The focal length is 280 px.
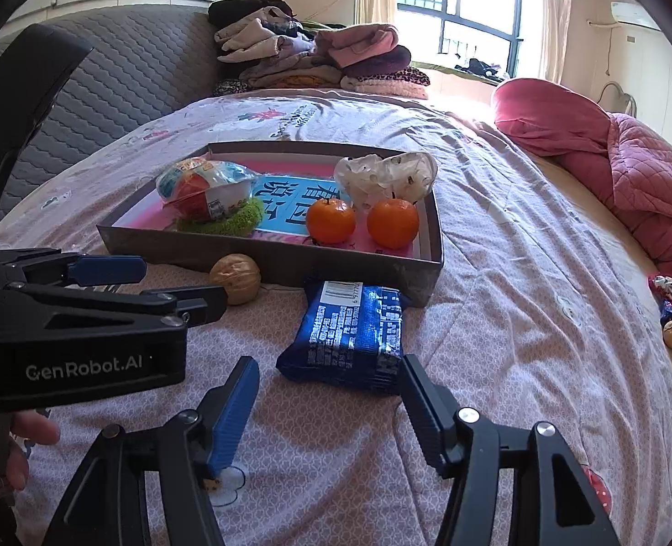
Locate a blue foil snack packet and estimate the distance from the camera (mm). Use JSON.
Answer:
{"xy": [349, 332], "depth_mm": 131}

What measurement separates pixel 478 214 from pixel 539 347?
6.83 inches

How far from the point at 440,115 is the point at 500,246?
0.583 metres

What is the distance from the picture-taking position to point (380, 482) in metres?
0.097

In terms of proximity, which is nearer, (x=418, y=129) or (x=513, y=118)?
(x=418, y=129)

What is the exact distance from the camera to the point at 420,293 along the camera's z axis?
6.82 inches

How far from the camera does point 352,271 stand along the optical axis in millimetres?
169

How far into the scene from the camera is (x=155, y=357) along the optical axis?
0.207ft

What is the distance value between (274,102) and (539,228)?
71.9 centimetres

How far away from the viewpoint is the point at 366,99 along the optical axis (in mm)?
723

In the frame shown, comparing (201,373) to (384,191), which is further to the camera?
(384,191)

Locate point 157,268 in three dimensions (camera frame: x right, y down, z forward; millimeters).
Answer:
(-144, -5, 194)

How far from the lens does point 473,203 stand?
29.8 cm

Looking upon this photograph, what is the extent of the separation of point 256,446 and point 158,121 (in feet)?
2.850

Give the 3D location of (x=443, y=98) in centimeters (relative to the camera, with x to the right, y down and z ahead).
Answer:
(50.8, -83.4, 107.3)

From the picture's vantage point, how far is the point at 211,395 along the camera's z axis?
8.2 centimetres

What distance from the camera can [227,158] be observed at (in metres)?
0.361
